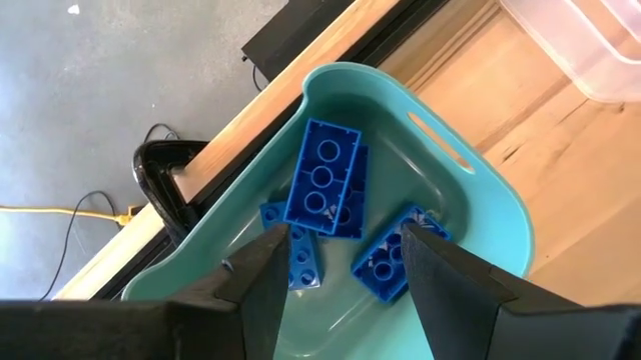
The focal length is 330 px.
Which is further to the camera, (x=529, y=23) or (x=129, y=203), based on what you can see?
(x=129, y=203)

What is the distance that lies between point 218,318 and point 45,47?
1.621 m

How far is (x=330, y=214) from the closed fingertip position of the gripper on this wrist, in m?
0.091

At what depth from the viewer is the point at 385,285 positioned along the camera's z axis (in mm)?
223

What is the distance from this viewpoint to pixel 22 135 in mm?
1241

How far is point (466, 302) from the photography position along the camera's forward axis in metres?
0.070

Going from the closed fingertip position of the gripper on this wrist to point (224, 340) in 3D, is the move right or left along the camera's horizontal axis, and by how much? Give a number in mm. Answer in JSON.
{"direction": "left", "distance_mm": 24}

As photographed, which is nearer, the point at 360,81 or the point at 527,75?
the point at 360,81

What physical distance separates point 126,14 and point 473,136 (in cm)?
134.3

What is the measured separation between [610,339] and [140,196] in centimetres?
135.9

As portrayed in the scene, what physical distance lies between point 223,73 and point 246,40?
0.448 feet

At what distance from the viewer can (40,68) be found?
1.205m

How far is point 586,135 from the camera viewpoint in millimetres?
216

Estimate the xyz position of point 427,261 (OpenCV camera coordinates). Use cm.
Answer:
(2.8, 2.1, 8.7)

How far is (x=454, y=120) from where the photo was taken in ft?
0.745

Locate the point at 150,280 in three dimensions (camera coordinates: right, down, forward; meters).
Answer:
(-0.104, 0.059, 0.196)

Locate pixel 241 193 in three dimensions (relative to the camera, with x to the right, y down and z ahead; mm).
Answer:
(-54, 7, 216)

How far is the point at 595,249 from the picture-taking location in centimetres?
22.2

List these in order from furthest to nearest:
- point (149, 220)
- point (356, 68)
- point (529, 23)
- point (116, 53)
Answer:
point (116, 53) → point (149, 220) → point (529, 23) → point (356, 68)

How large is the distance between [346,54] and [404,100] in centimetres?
7.4

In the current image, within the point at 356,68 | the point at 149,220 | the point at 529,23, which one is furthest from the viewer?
the point at 149,220

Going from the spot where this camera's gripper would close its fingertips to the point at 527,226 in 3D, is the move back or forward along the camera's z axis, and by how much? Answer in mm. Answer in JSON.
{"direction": "forward", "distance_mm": 41}

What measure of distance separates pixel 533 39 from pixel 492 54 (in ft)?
0.089

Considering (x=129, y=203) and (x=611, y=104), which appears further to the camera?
(x=129, y=203)

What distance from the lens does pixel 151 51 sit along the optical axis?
114.3 centimetres

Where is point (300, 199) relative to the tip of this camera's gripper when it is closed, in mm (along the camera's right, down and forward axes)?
(-23, -9, 89)

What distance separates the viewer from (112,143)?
119.6 cm
